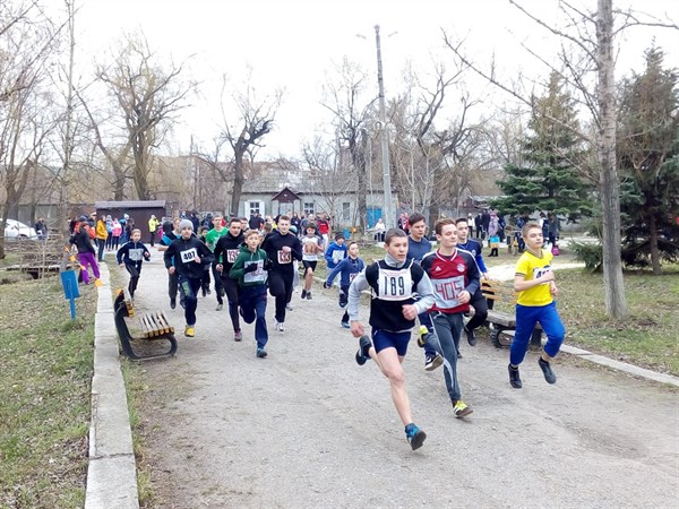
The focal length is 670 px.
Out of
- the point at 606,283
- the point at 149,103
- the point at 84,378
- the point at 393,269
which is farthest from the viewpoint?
the point at 149,103

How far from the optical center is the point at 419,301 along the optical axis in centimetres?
590

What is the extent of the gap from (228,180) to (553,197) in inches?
1519

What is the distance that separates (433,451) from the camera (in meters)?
5.44

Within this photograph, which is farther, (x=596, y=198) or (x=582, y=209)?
(x=582, y=209)

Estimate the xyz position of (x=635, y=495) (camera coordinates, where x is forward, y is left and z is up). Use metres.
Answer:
(4.61, -2.03, -1.66)

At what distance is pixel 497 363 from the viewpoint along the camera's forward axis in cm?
880

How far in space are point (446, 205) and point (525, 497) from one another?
47.6m

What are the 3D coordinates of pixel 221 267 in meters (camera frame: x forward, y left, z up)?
(10.65, 1.87, -0.21)

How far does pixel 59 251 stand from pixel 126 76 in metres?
28.5

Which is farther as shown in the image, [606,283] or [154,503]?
[606,283]

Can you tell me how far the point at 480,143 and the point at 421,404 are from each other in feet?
143

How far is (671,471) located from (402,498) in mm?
2154

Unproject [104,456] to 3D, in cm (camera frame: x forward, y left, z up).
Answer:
(512, 179, -154)

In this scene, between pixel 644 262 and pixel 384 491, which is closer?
pixel 384 491

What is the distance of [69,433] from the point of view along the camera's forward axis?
18.8 ft

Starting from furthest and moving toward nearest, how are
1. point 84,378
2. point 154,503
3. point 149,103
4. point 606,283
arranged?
point 149,103, point 606,283, point 84,378, point 154,503

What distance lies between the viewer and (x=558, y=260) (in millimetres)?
23422

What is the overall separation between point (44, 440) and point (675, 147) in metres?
14.3

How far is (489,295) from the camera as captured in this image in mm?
11109

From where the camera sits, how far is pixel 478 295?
7.22m

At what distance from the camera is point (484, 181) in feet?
194

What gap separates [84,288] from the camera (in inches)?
685
